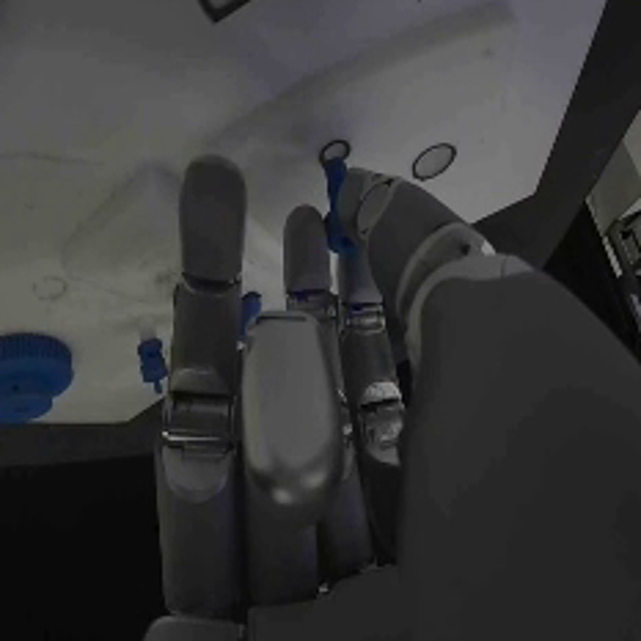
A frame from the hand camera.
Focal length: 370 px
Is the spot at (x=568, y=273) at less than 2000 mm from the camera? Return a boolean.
True

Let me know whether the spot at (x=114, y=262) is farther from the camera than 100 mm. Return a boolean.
True

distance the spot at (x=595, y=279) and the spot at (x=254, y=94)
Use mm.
Approximately 1555 mm.

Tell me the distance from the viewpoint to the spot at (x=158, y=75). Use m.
Approximately 0.093 m.

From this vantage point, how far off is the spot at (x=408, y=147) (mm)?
Approximately 148 mm.

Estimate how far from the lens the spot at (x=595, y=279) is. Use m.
Approximately 1.197 m.

